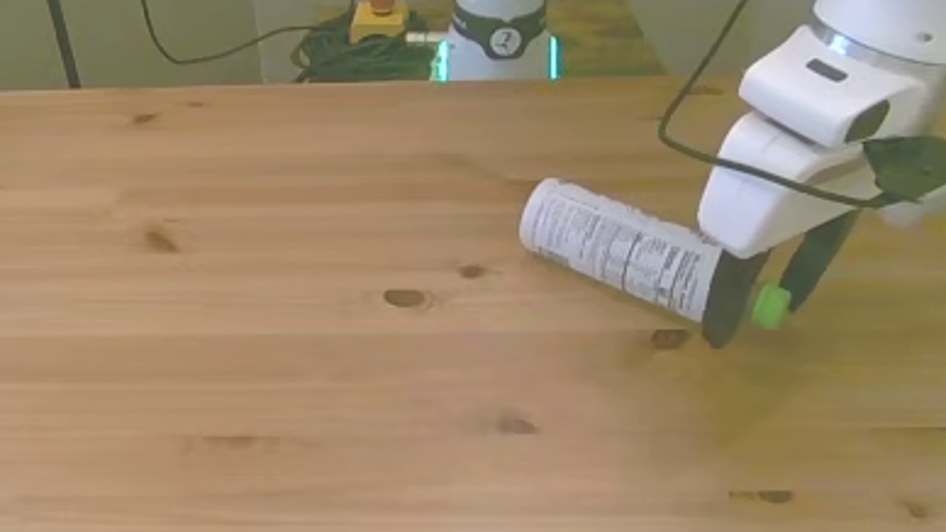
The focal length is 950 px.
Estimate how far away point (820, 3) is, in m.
0.544
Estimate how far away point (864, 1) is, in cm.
51.4
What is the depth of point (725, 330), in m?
0.616
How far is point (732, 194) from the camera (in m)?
0.535
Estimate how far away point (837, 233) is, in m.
0.636
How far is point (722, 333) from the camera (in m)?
0.618
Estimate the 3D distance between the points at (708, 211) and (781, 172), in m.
0.050
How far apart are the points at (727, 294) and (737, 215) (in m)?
0.090
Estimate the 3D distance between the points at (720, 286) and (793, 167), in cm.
12.4
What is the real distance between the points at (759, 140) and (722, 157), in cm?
2.2
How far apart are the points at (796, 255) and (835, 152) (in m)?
0.169
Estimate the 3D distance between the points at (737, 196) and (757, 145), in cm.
3.1
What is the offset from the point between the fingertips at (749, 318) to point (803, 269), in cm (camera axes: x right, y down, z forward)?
3.9, -3.3, 0.4
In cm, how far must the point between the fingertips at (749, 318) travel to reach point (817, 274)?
5.5
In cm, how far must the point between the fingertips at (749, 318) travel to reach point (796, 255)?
5.6
